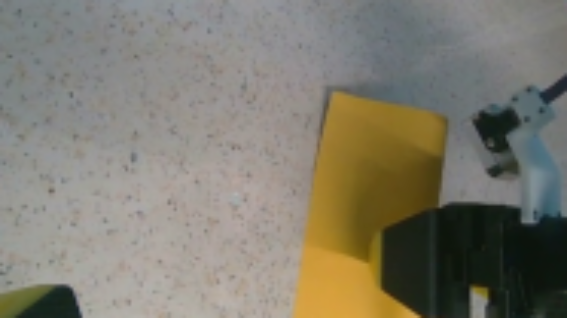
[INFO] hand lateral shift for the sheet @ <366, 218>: right 3.9 cm
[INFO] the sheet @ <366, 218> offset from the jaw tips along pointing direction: 21.2 cm
